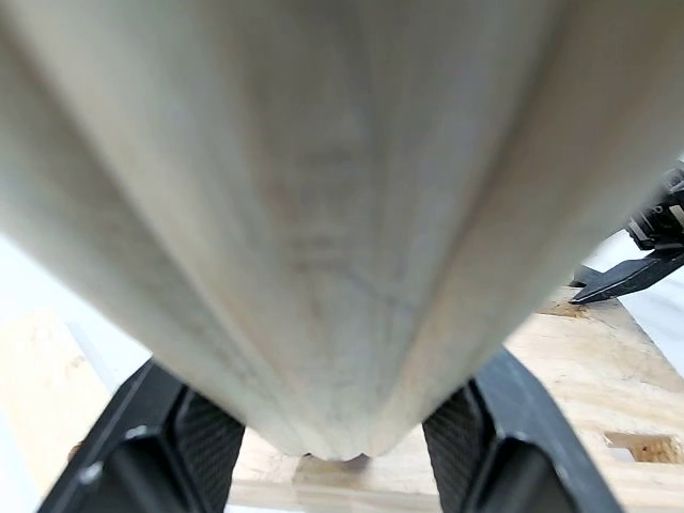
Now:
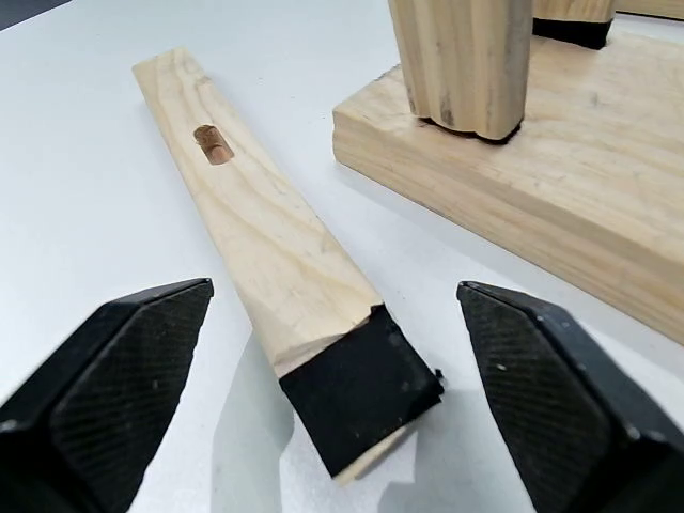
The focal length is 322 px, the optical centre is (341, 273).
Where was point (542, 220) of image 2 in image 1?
out of view
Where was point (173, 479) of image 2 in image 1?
out of view
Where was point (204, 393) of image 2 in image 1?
out of view
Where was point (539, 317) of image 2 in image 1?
on the gripper
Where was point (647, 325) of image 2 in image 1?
out of view
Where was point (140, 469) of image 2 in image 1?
on the gripper
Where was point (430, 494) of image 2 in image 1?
out of view
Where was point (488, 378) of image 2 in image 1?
on the gripper
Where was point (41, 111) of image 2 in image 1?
out of view
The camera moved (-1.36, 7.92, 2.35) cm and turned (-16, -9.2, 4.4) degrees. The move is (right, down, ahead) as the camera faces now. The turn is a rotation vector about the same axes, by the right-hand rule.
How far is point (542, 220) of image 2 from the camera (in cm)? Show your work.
Match in image 1: out of view, so can't triangulate
Depth ~ 11.1 cm
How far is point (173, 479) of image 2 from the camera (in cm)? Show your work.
Match in image 1: out of view, so can't triangulate
Depth ~ 9.2 cm
